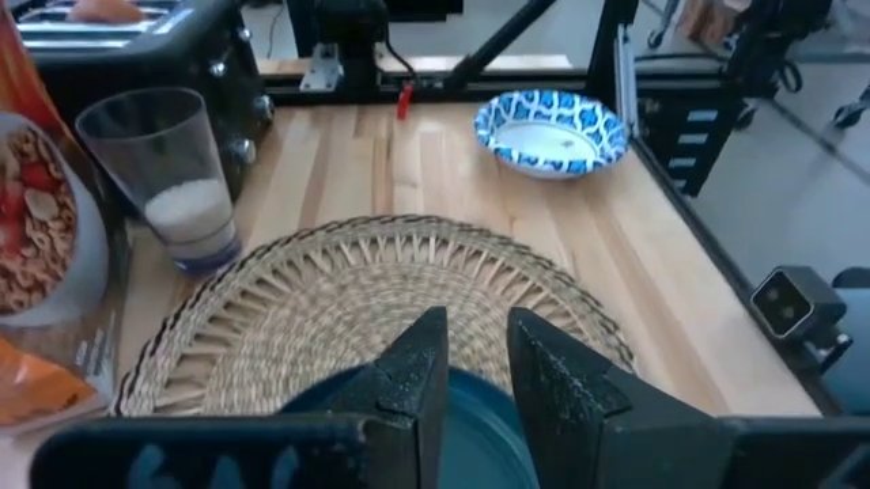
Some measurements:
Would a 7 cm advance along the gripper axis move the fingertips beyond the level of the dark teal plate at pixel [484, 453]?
No
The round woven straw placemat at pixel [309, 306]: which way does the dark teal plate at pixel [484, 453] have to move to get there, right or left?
Left
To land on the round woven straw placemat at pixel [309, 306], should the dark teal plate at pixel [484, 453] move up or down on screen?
Up
